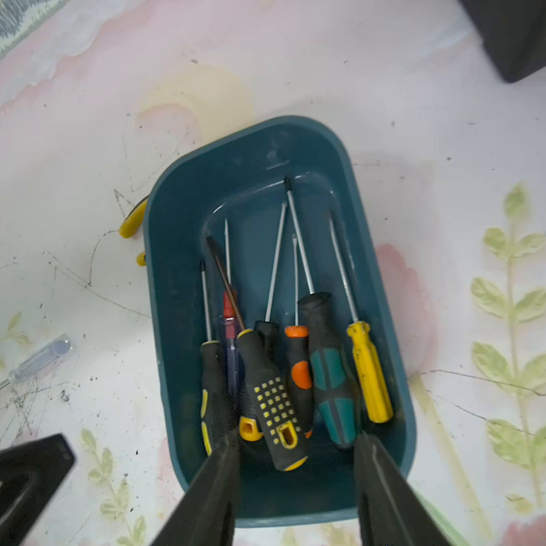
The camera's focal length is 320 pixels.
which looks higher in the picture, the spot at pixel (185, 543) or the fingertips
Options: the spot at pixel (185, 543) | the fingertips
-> the fingertips
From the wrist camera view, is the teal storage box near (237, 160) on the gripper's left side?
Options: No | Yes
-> Yes
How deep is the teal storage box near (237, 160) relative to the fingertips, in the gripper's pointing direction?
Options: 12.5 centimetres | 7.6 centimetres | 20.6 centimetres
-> 20.6 centimetres
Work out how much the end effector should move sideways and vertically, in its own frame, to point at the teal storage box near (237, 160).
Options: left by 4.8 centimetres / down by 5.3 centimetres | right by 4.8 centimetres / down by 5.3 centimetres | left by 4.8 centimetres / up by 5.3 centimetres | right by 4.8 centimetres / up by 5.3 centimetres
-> left by 4.8 centimetres / up by 5.3 centimetres
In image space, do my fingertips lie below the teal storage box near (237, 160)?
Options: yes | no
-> yes
